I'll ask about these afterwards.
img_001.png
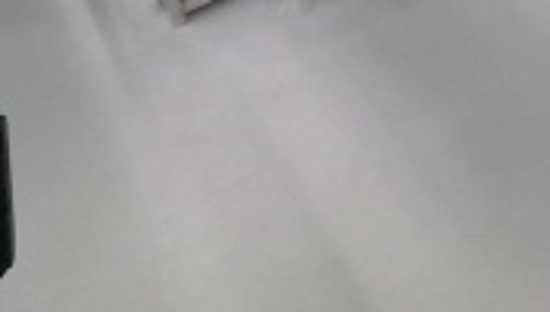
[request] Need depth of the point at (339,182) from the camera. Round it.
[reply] About 26 cm.
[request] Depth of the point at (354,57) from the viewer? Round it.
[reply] About 29 cm.
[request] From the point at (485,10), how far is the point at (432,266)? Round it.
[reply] About 12 cm.
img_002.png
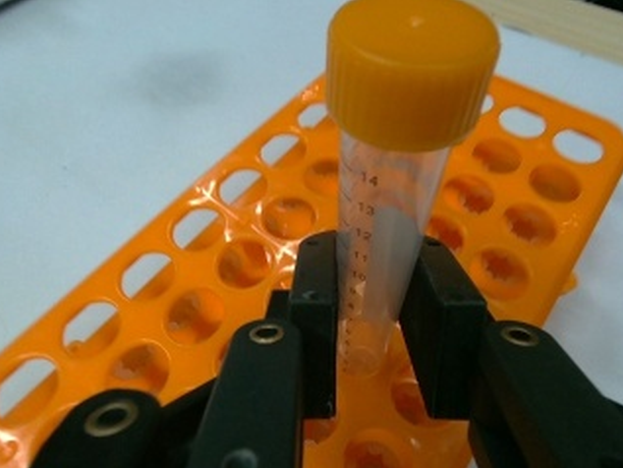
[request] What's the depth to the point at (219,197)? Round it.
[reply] About 15 cm.
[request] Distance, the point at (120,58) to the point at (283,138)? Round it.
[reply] About 18 cm.
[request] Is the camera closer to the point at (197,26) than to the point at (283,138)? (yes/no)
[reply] No.
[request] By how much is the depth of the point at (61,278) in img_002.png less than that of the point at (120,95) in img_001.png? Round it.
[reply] 9 cm.
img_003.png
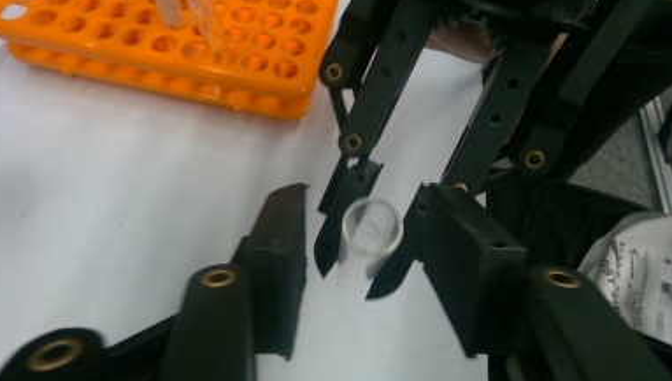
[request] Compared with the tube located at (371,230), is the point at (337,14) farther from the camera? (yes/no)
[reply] Yes.
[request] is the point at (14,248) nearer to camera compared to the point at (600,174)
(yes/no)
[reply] Yes.
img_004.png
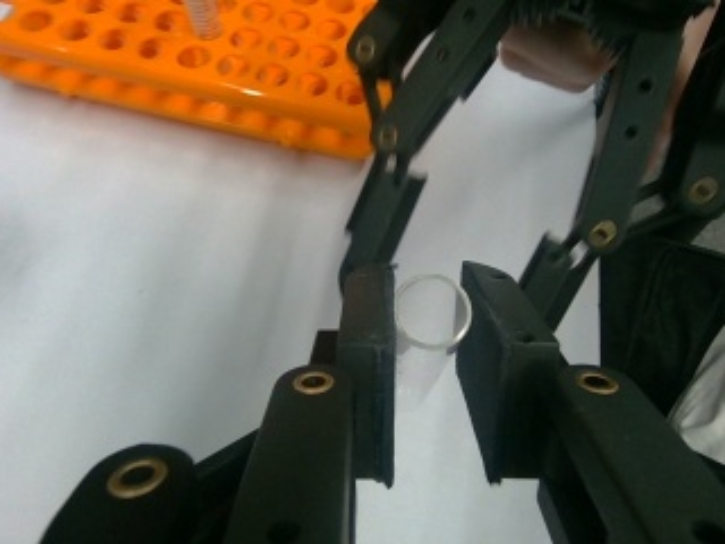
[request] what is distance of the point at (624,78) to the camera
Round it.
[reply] About 11 cm.
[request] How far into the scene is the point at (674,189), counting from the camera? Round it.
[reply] About 11 cm.
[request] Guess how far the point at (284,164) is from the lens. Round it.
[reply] About 31 cm.
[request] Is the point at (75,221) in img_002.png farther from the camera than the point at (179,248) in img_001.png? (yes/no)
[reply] No.
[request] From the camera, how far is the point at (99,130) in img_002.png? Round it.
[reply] About 25 cm.
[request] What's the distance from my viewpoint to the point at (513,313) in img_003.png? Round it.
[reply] About 7 cm.
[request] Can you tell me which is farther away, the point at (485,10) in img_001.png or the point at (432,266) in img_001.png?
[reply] The point at (485,10) in img_001.png.
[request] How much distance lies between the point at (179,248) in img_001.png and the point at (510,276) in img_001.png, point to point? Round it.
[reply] About 11 cm.
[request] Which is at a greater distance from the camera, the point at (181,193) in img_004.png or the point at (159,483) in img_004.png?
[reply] The point at (181,193) in img_004.png.
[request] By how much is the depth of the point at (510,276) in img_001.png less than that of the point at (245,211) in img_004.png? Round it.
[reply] 6 cm.
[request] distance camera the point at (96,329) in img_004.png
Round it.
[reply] About 26 cm.
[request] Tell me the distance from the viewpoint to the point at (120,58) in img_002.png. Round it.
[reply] About 28 cm.
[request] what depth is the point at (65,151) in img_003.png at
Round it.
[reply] About 28 cm.
